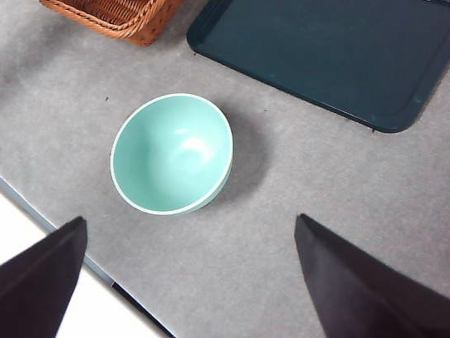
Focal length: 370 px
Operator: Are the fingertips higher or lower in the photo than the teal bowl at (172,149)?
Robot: Lower.
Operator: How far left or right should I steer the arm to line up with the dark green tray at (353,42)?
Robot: 16.7 centimeters right.
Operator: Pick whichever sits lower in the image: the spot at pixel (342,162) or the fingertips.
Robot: The fingertips.
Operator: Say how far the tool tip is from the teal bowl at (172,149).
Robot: 28.4 centimeters.
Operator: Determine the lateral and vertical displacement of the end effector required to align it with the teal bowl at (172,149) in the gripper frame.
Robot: 2.1 centimeters left, 8.6 centimeters down.
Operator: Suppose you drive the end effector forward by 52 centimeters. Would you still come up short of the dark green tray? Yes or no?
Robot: No.
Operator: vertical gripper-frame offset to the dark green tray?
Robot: 2.3 centimeters up.
